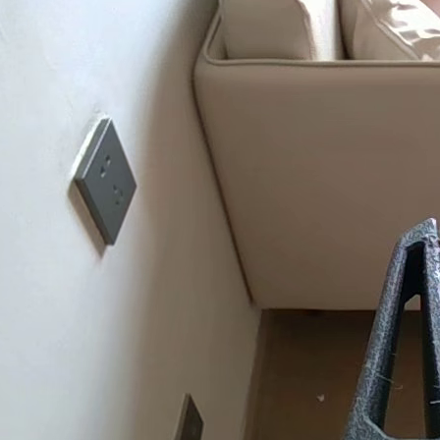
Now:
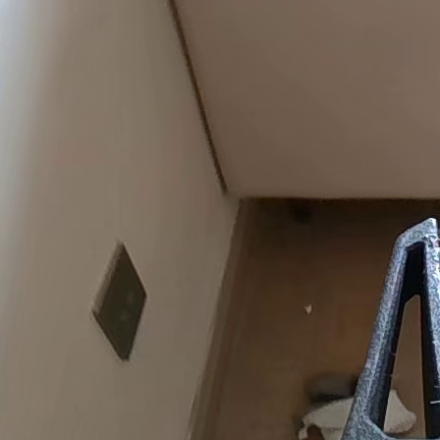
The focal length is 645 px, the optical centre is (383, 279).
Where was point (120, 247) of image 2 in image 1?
[188, 397]
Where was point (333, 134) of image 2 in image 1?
[342, 268]
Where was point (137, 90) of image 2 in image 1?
[196, 276]
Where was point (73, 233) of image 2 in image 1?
[162, 410]
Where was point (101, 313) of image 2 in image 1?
out of view
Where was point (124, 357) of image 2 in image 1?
out of view
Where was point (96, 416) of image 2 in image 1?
out of view
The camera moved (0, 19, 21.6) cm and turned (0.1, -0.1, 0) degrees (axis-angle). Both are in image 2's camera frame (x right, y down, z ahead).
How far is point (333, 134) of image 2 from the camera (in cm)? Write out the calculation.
Match in image 1: (342, 268)
Lens distortion: small
With the camera's turn undone = (342, 268) rotated by (-0.1, 0.1, 0) degrees = (343, 269)
Disparity in y = 269 − 134 = 135 px
Pixels from centre = 269 − 279 = -10 px
Depth = (focal length × move down − pixels from centre × move ahead) ÷ disparity = (645 × 19 − (-10) × 21.6) ÷ 135 = (12255 − (-216)) ÷ 135 = 12471 ÷ 135 = 92.4 cm
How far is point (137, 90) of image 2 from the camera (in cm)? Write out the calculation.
Match in image 1: (196, 276)
Lens distortion: small
With the camera's turn undone = (196, 276) rotated by (-0.1, 0.1, 0) degrees = (197, 277)
Disparity in y = 277 − 90 = 187 px
Pixels from centre = 277 − 279 = -2 px
Depth = (focal length × move down − pixels from centre × move ahead) ÷ disparity = (645 × 19 − (-2) × 21.6) ÷ 187 = (12255 − (-43.2)) ÷ 187 = 12298.2 ÷ 187 = 65.8 cm
